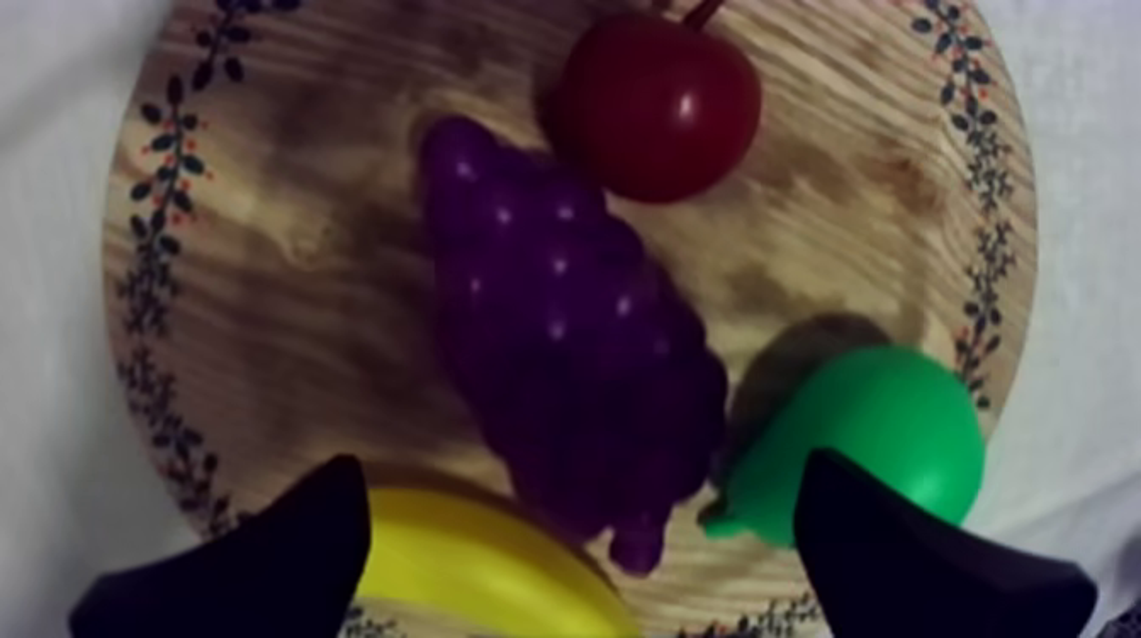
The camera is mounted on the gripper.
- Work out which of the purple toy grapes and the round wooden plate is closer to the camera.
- The purple toy grapes
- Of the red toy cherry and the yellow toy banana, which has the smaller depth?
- The red toy cherry
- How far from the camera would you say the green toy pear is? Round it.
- 17 centimeters
